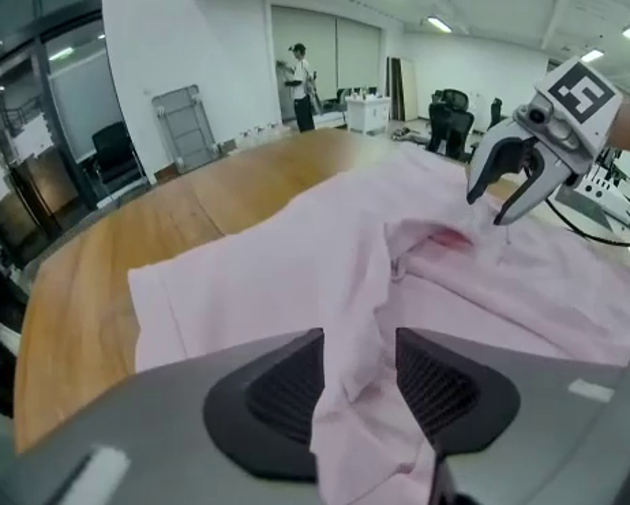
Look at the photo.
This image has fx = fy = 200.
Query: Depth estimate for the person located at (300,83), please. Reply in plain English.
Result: About 2843 mm.
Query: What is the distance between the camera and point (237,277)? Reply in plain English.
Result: It's 215 mm away.
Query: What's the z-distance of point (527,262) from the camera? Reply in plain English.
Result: 179 mm or so.
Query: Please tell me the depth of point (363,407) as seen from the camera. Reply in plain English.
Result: Roughly 133 mm.
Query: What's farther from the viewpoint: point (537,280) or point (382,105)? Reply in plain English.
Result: Point (382,105) is the more distant one.
